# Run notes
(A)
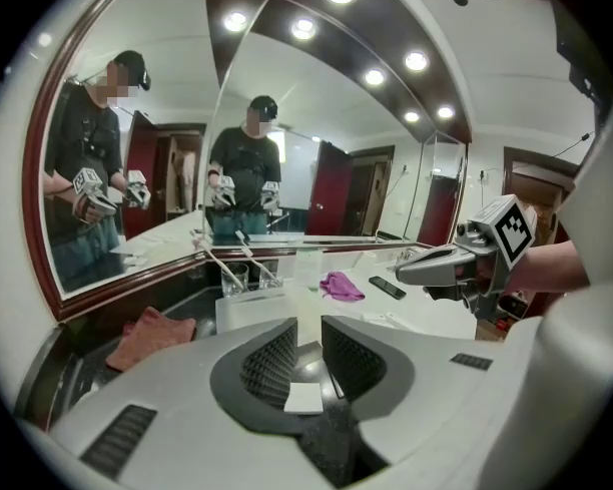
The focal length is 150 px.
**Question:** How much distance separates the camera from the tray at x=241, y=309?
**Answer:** 318 millimeters.

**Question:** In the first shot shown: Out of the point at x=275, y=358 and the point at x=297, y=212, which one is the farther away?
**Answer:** The point at x=297, y=212.

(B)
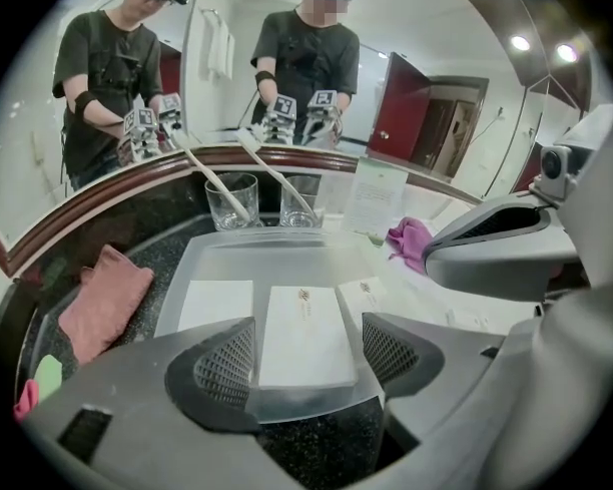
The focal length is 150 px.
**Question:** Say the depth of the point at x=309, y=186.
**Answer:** 265 millimeters.

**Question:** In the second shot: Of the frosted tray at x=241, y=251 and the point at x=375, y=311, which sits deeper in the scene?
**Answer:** The frosted tray at x=241, y=251.

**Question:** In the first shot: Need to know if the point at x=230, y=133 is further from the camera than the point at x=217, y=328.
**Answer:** Yes.

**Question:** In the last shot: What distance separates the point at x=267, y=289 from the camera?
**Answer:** 133 millimeters.

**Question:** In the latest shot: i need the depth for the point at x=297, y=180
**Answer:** 246 millimeters.

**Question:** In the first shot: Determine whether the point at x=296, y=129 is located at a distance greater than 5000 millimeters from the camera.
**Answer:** No.

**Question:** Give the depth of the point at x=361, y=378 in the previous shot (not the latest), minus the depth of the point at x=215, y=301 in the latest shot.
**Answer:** -52 millimeters.

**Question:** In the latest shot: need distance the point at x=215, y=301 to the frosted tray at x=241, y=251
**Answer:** 67 millimeters.

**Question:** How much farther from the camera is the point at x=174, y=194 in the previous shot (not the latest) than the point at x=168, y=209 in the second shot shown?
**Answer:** 1814 millimeters.

